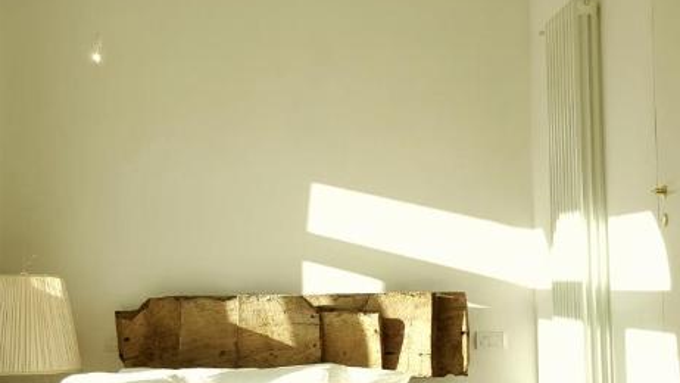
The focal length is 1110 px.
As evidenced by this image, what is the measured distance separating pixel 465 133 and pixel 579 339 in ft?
5.70

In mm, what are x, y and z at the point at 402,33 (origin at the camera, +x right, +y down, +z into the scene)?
(362, -910, 6416)

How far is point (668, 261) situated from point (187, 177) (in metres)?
3.34

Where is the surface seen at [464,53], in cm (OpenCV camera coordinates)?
(71, -78, 633)

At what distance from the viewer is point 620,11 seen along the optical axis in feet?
15.2

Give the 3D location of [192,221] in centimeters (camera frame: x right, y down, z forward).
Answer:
(-87, 18, 651)

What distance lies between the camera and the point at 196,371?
5691 mm

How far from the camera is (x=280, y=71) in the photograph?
655 cm

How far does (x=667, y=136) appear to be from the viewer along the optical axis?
4006 mm

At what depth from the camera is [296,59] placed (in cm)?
653

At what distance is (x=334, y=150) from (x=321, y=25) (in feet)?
2.48

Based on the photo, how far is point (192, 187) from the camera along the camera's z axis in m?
6.54

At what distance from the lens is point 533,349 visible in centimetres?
603

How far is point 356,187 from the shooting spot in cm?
632

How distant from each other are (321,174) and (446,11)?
118cm

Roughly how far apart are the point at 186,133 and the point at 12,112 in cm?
110

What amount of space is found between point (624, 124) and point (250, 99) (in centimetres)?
264

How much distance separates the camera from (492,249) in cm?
613
